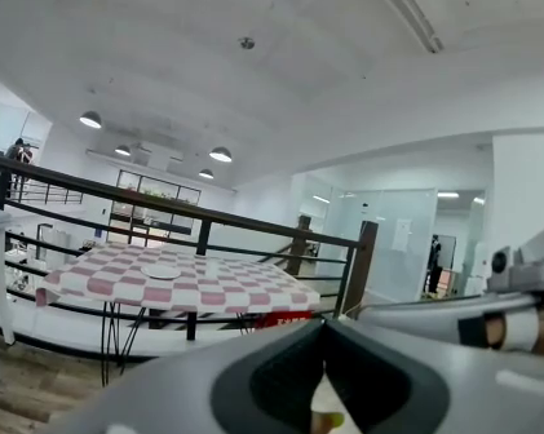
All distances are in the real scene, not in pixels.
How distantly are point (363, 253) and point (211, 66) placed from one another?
3893 mm

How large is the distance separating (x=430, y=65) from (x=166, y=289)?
302.6 centimetres

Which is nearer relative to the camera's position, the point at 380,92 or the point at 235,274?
the point at 235,274

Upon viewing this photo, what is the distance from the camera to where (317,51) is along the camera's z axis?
2330 mm

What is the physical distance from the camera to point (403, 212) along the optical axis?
10.533 feet

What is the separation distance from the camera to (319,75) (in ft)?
9.110

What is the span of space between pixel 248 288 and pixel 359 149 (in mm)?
2212

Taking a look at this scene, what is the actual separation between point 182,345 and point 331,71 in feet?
12.541

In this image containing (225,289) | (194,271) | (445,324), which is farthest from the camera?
(194,271)

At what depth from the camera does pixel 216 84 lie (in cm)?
344.6

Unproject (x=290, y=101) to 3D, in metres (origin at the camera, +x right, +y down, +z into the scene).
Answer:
(0.277, -2.295, 3.557)

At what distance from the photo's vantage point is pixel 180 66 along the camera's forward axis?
3.055 m

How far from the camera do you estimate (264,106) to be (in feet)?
12.651

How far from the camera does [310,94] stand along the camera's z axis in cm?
326.9

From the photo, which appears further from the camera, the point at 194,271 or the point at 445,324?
the point at 194,271

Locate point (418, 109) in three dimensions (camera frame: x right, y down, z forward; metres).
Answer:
(1.511, -1.213, 1.568)

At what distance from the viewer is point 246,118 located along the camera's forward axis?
14.170 feet

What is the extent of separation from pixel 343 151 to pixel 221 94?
2.859 metres

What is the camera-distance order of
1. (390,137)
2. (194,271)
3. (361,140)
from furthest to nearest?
(361,140)
(390,137)
(194,271)

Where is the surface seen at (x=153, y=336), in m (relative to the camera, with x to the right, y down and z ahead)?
(-0.855, 0.798, 1.174)

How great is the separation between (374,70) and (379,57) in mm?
207

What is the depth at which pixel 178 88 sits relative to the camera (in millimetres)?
3614
